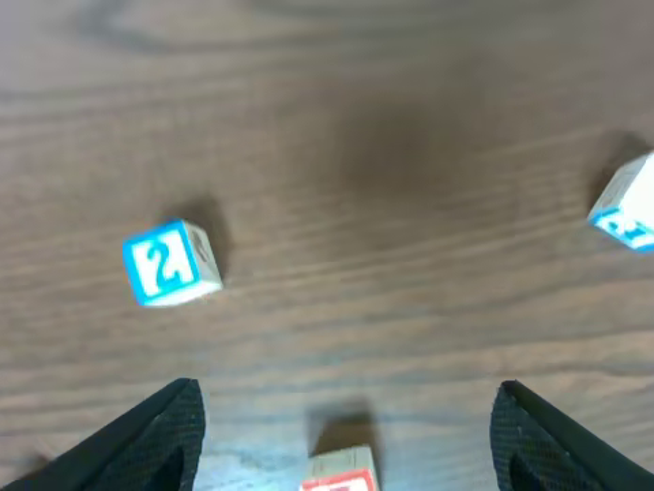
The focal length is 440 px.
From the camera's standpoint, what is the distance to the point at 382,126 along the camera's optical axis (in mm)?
227

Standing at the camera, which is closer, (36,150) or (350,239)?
(350,239)

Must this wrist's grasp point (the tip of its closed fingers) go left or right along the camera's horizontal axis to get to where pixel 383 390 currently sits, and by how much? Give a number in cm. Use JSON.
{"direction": "right", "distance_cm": 2.4}

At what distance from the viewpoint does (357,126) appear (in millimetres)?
228

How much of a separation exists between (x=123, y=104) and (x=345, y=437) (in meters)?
0.206

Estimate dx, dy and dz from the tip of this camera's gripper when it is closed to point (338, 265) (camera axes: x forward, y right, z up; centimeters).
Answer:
(12.4, 0.3, 2.4)

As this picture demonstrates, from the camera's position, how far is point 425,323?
0.212 m

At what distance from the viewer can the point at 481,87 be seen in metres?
0.225

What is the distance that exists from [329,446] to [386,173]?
13.5cm

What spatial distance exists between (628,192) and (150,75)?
0.242 metres

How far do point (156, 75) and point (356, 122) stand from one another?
11.1 centimetres

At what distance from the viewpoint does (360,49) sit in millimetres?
233

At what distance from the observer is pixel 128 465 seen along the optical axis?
0.220 ft

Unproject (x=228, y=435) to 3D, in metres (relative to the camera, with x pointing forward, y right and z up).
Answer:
(0.214, -0.047, -0.091)

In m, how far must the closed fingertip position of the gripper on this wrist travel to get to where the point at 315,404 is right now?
0.124

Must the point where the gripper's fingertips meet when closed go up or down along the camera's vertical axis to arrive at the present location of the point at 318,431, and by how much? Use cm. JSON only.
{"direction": "down", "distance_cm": 5.5}

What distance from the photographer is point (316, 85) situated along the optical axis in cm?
23.2

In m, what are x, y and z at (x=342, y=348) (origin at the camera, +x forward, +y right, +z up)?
(0.214, 0.008, -0.050)

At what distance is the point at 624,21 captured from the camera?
0.223m

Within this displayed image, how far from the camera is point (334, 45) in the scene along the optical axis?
0.768 feet

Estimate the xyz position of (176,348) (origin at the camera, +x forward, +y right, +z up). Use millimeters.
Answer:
(221, -74, -51)

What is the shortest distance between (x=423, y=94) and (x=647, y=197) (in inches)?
4.47

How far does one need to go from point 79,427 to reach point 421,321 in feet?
0.576

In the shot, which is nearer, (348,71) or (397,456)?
(397,456)

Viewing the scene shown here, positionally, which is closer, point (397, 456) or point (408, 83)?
point (397, 456)
